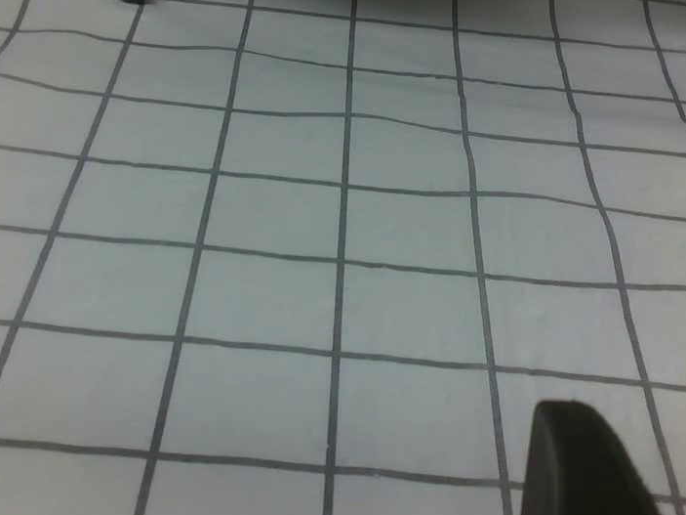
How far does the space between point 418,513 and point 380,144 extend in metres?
0.154

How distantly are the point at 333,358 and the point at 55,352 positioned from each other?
81mm

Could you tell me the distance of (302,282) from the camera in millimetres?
283

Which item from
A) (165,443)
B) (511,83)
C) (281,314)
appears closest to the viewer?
(165,443)

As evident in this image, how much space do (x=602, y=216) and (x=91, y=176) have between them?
0.184 meters

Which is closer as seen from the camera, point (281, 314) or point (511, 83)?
point (281, 314)

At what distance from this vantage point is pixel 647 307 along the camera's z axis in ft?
0.958

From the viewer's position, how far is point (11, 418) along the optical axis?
237 mm

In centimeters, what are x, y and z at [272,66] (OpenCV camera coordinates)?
(-3.0, -8.0, 36.9)

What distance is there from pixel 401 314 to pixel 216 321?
58mm

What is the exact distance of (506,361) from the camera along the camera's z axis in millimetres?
269

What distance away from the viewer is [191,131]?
33.3 centimetres

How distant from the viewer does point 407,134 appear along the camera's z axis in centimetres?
34.5

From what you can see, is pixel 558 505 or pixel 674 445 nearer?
pixel 558 505

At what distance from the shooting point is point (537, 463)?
0.370ft

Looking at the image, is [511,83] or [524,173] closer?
[524,173]

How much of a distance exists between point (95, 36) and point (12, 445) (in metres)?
0.200

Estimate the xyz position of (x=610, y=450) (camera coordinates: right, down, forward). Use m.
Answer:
(0.030, 0.022, 0.102)

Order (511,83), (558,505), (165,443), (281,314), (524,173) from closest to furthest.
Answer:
(558,505)
(165,443)
(281,314)
(524,173)
(511,83)

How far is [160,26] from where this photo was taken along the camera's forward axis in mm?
383

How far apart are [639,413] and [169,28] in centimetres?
24.9

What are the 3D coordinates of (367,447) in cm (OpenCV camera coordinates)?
(0.7, 5.2, 24.3)

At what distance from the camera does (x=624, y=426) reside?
257 mm
